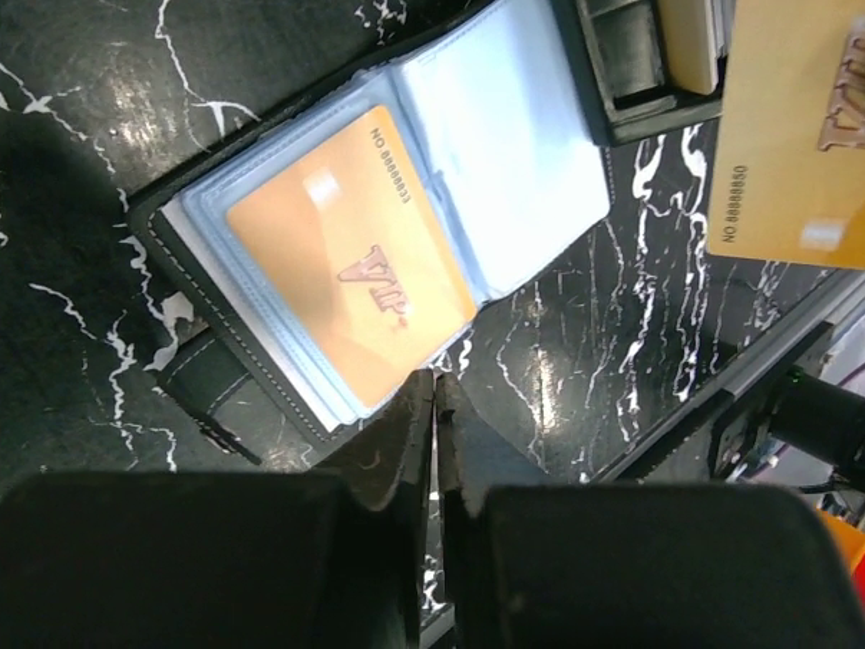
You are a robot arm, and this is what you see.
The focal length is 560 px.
<question>How far across, left or right, is the orange-gold credit card near 343,233 from the jaws? Reply in plain English.</question>
<answer>The lateral shift required before the jaws line up with the orange-gold credit card near 343,233 is 1.0 inches left.</answer>
<question>How far must the jaws travel forward to reach the level of the orange-gold credit card near 343,233? Reply in plain English.</question>
<answer>The gripper's remaining advance to be level with the orange-gold credit card near 343,233 is 1.5 inches.</answer>
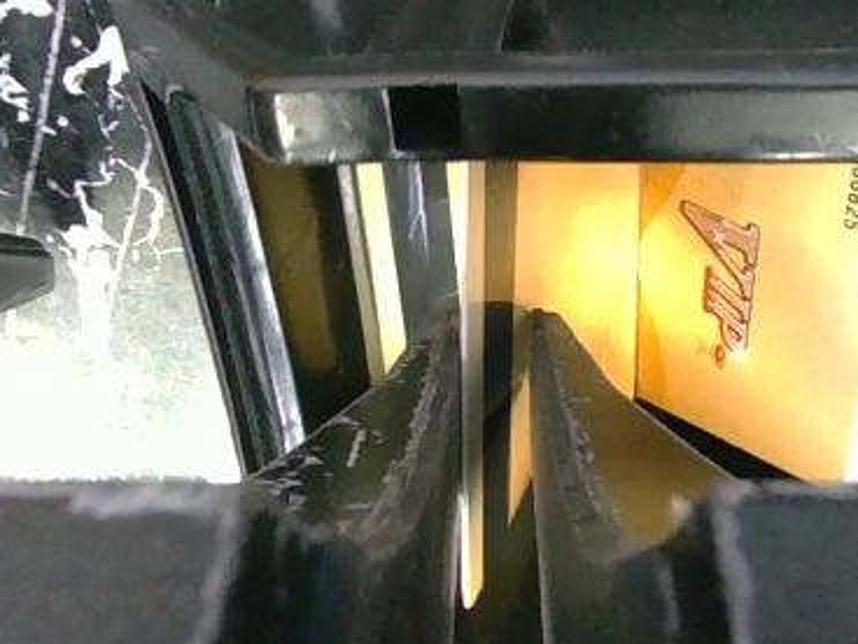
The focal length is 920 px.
<question>How far across, left or right, is the thin orange-gold card near 772,264 from the jaws? Reply in plain English.</question>
<answer>The lateral shift required before the jaws line up with the thin orange-gold card near 772,264 is 1.8 inches right.</answer>
<question>How far must the jaws travel forward to reach the level of the thin orange-gold card near 772,264? Reply in plain English.</question>
<answer>The gripper's remaining advance to be level with the thin orange-gold card near 772,264 is 0.3 inches.</answer>
